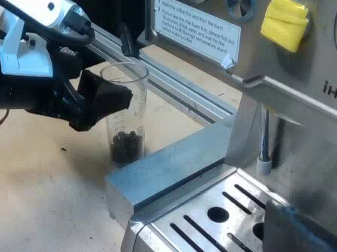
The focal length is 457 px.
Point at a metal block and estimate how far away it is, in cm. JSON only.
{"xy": [168, 171], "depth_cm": 45.9}
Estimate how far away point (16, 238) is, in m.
0.47
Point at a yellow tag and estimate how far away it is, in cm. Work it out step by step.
Position in the image: (285, 18)
Endpoints: (264, 15), (306, 31)
Apparent span = √((306 − 264)² + (31 − 15)²) = 45 px
Physical span ≈ 2.0 cm
Depth = focal length × physical span ÷ apparent span = 457 × 2.0 ÷ 45 = 20.3 cm
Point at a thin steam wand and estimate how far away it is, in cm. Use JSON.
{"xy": [263, 133], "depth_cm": 39.4}
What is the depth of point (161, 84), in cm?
64.6
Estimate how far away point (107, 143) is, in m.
0.58
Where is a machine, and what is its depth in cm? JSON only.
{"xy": [230, 32], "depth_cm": 24.0}
